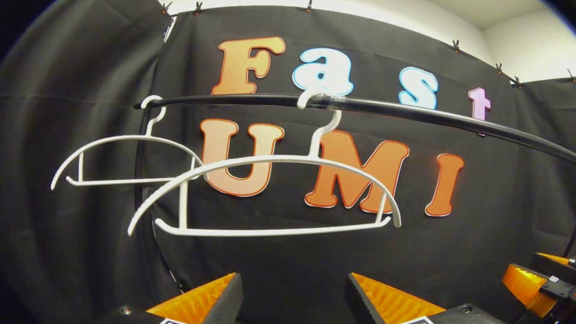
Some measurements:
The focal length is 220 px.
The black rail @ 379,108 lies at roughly one hundred seventy millimetres from the camera.
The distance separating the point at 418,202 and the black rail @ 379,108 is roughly six hundred seventy-three millimetres.
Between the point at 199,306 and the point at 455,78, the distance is nine hundred ninety-five millimetres.
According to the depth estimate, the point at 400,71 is six hundred eighty-seven millimetres from the camera.
